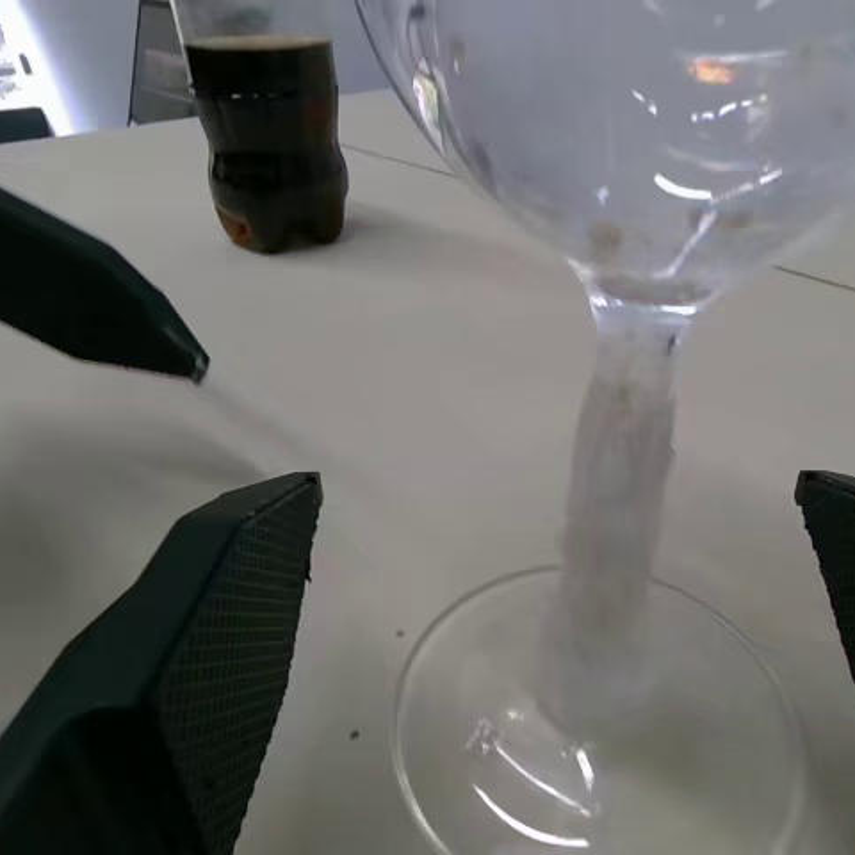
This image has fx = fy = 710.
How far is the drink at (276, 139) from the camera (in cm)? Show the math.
Real size ≈ 5.6 cm
Opposite edges: (210, 149), (336, 131)
Size in the image = sqrt((336 - 210)^2 + (149 - 131)^2) = 127 px
Depth = focal length * real size / size in the image = 710 * 5.6 / 127 = 31.3 cm
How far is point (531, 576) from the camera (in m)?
0.146
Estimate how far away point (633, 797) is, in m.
0.114
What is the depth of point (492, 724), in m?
0.125
